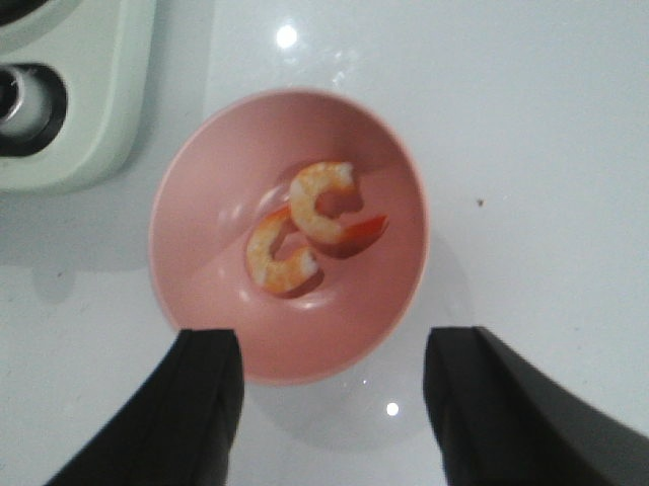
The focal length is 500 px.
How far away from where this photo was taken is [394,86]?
0.291m

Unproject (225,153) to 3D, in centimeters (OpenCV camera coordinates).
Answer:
(-4.9, -4.0, 25.6)

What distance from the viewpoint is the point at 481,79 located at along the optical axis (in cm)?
28.1

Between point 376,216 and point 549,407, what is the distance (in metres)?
0.189

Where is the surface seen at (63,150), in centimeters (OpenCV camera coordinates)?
(-13.4, -4.2, 26.2)

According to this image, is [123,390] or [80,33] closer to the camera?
[80,33]

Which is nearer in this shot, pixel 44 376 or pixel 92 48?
pixel 92 48

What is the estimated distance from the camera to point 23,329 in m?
0.318

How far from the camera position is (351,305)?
0.853ft

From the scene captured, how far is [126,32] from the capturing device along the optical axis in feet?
0.882

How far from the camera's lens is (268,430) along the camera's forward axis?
0.278 metres

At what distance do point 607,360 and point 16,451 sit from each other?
1.117 ft

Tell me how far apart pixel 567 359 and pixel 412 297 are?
0.323ft

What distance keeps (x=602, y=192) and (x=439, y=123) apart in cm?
9.2

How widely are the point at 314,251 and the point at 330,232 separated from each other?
18 mm

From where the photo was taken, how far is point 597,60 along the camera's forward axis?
0.885 feet

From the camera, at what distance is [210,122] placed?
24.5 cm

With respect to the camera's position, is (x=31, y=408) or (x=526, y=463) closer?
(x=526, y=463)

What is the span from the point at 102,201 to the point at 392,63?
199 mm

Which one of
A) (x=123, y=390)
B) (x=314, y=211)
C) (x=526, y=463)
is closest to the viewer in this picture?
(x=526, y=463)

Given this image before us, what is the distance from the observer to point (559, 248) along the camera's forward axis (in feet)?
0.856

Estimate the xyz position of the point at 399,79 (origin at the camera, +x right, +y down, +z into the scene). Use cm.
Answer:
(4.5, -8.8, 29.1)

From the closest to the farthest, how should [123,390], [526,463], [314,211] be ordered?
[526,463]
[314,211]
[123,390]
